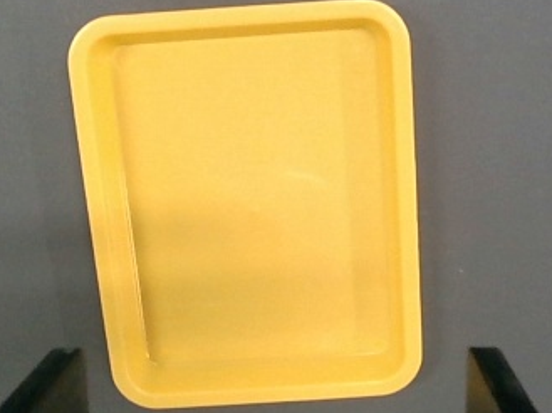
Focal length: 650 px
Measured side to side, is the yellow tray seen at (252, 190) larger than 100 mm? yes
